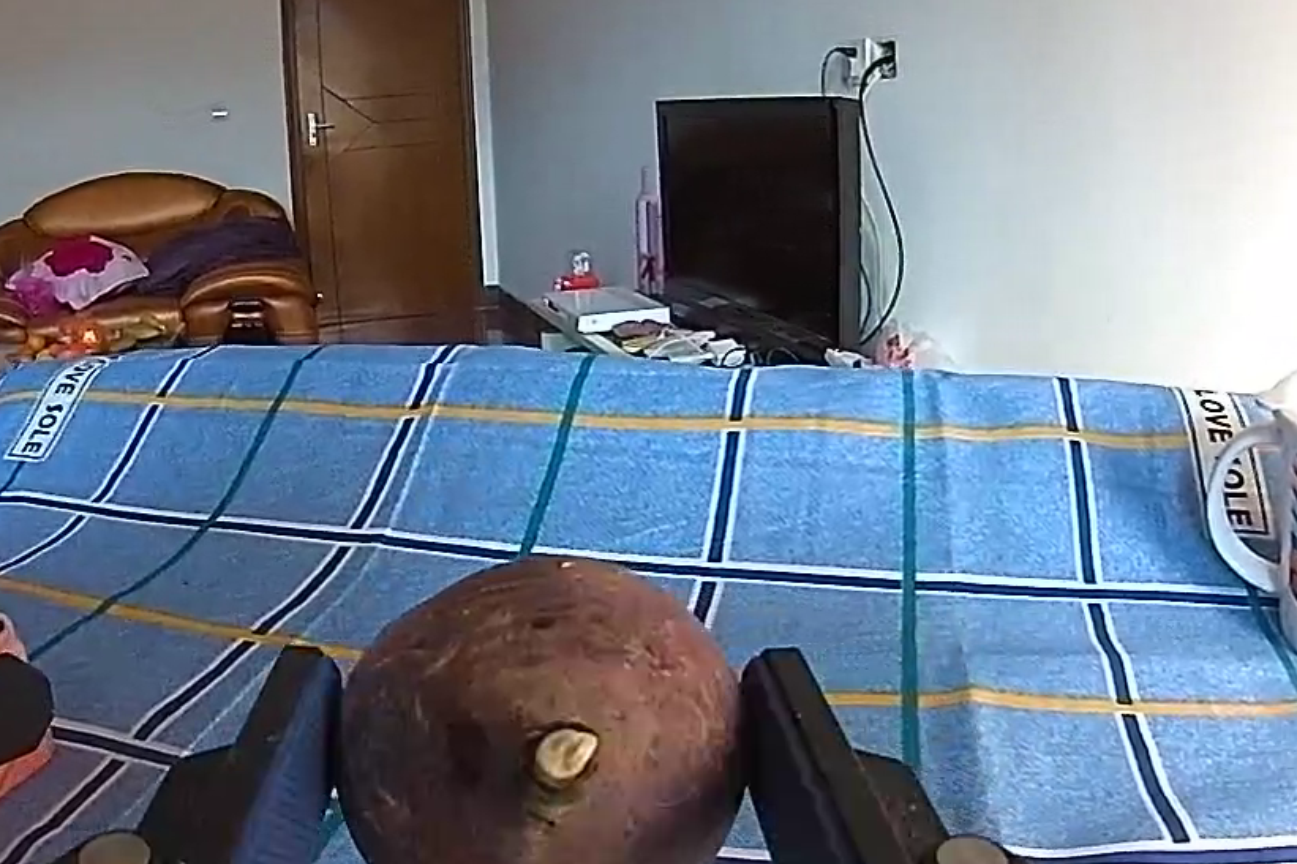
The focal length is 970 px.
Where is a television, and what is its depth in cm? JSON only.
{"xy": [755, 174], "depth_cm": 179.2}
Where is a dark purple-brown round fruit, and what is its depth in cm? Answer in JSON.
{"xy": [544, 730], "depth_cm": 9.3}
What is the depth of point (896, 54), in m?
1.565
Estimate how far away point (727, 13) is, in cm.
212.3
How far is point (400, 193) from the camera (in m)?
4.453
